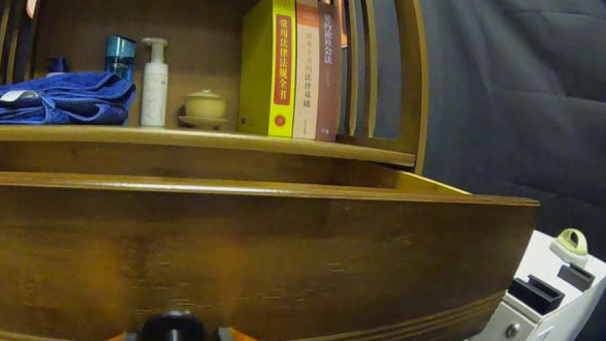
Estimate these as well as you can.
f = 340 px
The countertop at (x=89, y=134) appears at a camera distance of 9.7 inches.
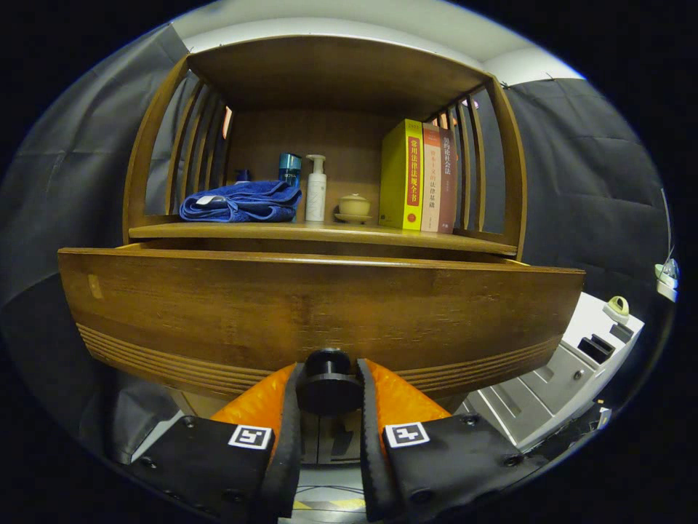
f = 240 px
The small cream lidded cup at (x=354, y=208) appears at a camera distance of 21.2 inches.
